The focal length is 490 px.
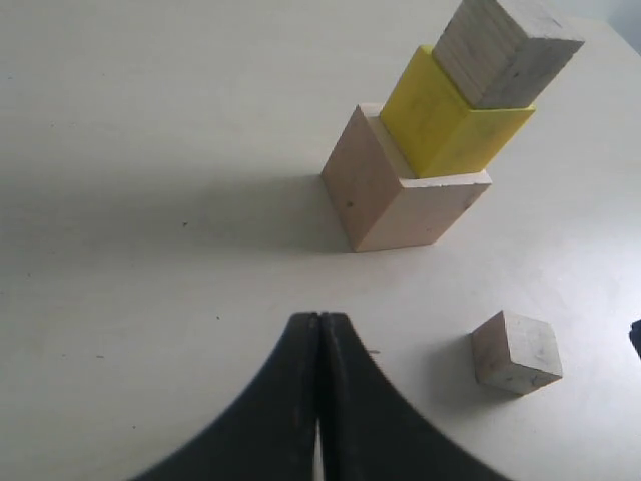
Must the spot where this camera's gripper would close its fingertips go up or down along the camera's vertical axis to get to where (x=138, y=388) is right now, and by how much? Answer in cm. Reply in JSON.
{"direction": "down", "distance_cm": 5.9}

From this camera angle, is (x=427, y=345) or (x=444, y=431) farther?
(x=427, y=345)

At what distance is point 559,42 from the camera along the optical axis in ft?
0.86

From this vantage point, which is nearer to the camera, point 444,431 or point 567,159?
point 444,431

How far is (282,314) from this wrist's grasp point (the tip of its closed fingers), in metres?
0.20

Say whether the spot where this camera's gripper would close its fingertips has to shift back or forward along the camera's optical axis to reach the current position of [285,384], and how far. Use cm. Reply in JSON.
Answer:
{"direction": "back", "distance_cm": 3.6}

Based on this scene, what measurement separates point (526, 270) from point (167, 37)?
376mm

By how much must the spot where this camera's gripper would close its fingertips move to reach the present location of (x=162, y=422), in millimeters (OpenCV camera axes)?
(-83, 75, 140)

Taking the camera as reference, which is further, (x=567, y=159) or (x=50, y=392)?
(x=567, y=159)

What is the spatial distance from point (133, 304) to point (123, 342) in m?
0.02

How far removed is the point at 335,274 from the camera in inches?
13.94

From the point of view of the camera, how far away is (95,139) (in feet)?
1.15

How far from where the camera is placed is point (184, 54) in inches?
17.23

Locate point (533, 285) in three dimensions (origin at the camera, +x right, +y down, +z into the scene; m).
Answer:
(0.182, 0.057, 0.422)

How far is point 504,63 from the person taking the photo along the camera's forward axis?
0.860ft

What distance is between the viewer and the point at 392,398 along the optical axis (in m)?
0.08

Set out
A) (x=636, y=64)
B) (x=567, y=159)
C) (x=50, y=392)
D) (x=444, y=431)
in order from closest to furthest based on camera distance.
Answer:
(x=50, y=392), (x=444, y=431), (x=567, y=159), (x=636, y=64)

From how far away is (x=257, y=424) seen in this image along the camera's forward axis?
7.1 cm

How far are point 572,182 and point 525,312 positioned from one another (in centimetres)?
21.1

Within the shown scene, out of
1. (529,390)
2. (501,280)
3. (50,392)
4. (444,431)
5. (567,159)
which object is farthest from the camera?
(567,159)

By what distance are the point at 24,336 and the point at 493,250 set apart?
351mm

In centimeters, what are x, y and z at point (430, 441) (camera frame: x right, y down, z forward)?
(1.5, 3.1, 6.8)

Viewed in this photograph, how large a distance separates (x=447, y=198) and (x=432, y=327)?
0.09m

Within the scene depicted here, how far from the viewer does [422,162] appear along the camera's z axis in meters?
0.32

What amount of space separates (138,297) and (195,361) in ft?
0.17

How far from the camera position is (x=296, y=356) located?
0.304ft

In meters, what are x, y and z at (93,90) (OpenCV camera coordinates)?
(-0.170, -0.096, 0.376)
